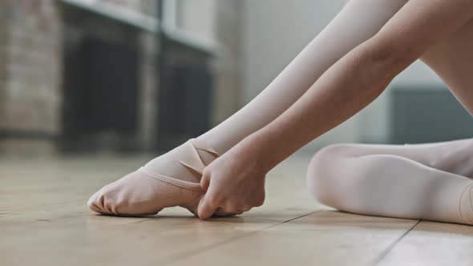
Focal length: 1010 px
Prompt: How about the ballet slipper at 156,185, does it exceed 9.2 centimeters across? True or false?
Response: false

